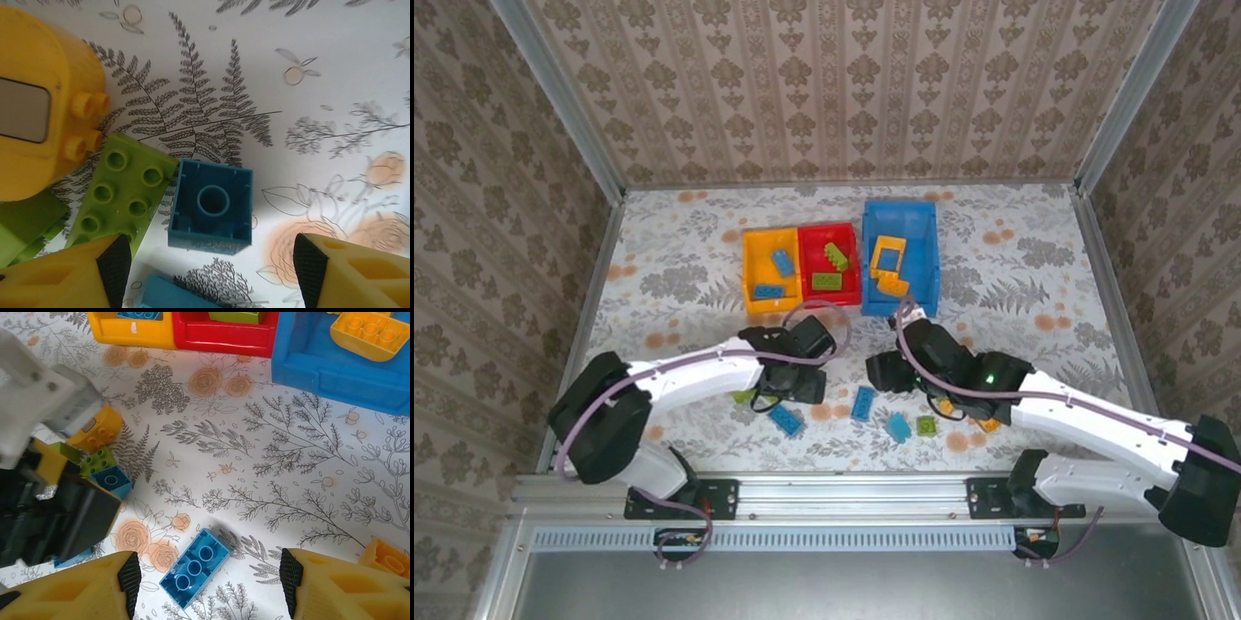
[request] What three-part shift, in the hand's frame, reaches the light green studded brick located at <122, 188> in cm? Answer in JSON. Use signs: + is right and down and forward.
[reply] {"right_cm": -3.9, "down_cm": -1.1, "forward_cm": 2.2}
[request] TCP to the blue square plastic brick located at <210, 207>, side/vertical/depth components in cm? Answer in JSON. Positive means right and down and forward.
[reply] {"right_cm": 0.0, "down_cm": -0.4, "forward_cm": 1.9}
